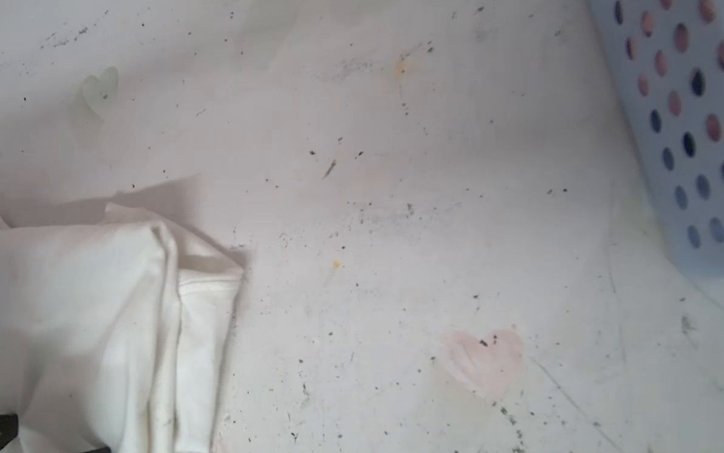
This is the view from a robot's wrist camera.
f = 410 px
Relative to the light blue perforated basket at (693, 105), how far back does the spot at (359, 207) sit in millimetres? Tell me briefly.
66 mm farther.
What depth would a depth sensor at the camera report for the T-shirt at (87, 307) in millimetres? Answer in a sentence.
I'd estimate 227 mm.
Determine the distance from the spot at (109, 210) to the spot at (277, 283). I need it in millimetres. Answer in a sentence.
My estimate is 134 mm.
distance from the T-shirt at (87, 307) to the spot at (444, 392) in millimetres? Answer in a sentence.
They're about 217 mm apart.
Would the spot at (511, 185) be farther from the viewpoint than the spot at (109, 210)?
No
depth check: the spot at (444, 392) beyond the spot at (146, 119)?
No
